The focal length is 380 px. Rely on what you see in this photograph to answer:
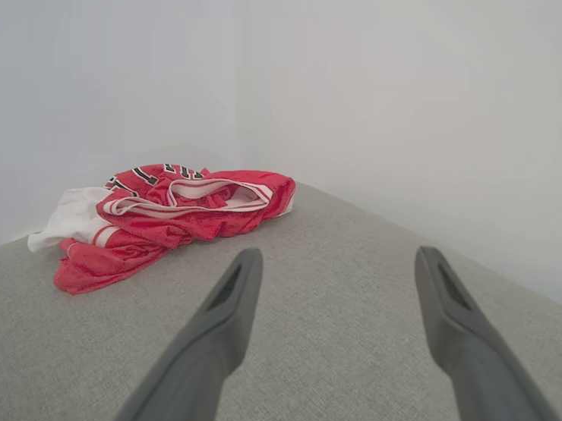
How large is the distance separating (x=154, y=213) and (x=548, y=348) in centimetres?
39.4

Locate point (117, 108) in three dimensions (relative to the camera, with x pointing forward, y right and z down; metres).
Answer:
(0.868, -0.355, -0.224)

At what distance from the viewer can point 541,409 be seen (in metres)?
0.06

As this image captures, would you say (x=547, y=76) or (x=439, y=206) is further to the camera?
(x=439, y=206)

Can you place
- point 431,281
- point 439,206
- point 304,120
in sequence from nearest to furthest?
point 431,281 → point 439,206 → point 304,120

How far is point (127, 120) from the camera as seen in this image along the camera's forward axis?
2.919 ft

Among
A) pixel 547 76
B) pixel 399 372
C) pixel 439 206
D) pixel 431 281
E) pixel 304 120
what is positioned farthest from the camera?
pixel 304 120

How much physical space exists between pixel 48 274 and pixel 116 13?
1.976 feet

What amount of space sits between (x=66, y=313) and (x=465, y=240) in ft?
1.71

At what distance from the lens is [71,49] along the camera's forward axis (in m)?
0.78

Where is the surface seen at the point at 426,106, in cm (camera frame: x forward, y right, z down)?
(55.7, 22.5, -16.1)

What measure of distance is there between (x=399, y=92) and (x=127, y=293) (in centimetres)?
47.7

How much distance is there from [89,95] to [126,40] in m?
0.14

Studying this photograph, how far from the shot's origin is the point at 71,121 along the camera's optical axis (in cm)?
83.6

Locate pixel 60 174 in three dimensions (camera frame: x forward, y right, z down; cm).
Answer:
(87.0, -47.0, -8.0)

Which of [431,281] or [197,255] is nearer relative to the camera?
[431,281]

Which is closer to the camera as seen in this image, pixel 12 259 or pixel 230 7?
pixel 12 259

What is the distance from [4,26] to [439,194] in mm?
818

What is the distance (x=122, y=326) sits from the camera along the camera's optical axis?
34.0cm

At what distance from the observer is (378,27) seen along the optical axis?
1.901 ft

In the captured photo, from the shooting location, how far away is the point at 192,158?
993mm

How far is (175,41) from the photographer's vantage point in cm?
86.3

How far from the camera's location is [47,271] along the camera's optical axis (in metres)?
0.42
